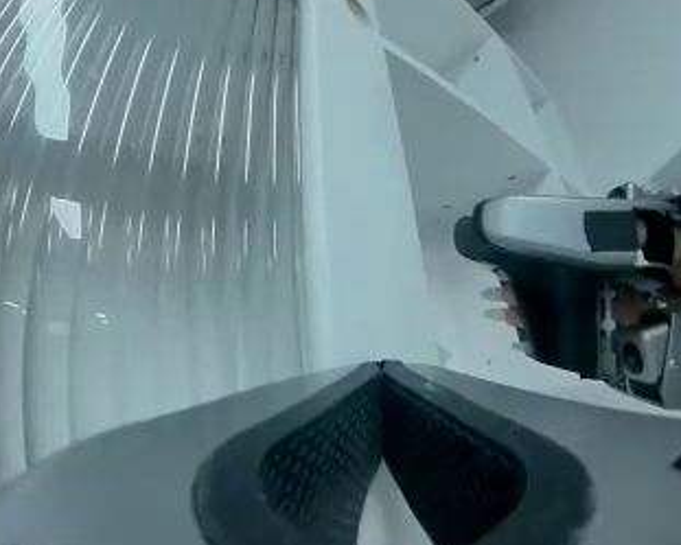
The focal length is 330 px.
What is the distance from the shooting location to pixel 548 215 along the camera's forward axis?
0.133m

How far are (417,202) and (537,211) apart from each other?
1.246ft

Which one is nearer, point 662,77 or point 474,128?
point 474,128

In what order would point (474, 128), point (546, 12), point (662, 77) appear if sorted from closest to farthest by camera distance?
point (474, 128) → point (662, 77) → point (546, 12)

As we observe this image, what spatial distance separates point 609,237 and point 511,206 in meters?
0.049

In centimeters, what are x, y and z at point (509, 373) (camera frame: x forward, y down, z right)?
(47.7, 16.5, 25.6)

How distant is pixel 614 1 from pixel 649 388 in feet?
4.585

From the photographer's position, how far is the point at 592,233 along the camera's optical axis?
0.125 meters

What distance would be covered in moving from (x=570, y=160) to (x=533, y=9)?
89.6 centimetres

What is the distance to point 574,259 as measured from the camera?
13.0 cm

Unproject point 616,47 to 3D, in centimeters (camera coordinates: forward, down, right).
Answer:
(71.5, -72.1, 93.2)

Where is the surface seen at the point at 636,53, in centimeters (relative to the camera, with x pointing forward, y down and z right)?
(66.9, -67.0, 96.5)

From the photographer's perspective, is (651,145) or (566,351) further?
(651,145)

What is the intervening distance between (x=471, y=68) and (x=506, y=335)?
0.503m

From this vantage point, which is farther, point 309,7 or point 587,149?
point 587,149

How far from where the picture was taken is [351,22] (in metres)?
0.154

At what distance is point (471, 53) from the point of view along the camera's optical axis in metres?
0.528

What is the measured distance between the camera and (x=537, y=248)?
135 mm

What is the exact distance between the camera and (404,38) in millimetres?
501

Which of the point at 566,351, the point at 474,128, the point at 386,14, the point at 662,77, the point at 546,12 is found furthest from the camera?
the point at 546,12

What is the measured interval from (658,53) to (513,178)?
0.917m

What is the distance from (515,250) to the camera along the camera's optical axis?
14.1 cm

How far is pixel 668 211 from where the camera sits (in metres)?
0.118
